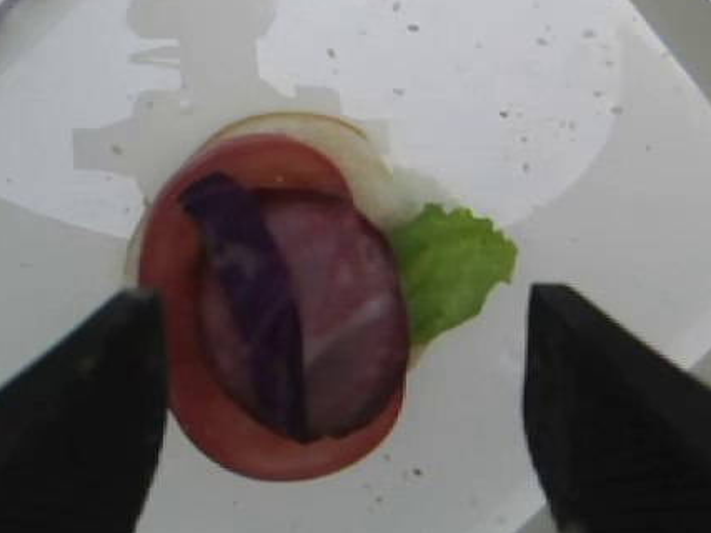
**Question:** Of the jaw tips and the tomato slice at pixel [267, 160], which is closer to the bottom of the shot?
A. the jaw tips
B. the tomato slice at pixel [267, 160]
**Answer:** A

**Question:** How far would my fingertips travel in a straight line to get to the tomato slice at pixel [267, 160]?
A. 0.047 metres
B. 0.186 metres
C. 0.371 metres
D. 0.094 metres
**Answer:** D

